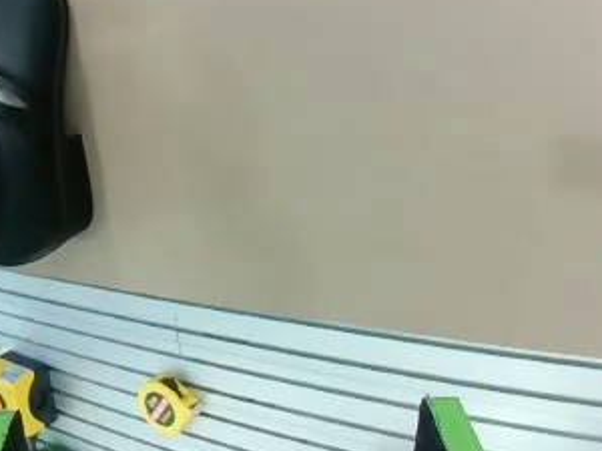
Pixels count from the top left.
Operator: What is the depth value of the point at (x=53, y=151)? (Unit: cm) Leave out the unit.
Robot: 45
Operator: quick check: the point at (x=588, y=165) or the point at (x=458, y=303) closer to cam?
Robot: point at (x=588, y=165)
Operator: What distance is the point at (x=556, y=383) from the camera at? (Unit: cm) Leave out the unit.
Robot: 51
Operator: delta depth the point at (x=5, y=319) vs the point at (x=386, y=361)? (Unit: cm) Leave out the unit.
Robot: 26
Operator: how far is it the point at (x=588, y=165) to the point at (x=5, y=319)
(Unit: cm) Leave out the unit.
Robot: 73
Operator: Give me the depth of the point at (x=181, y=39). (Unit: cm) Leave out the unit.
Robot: 41
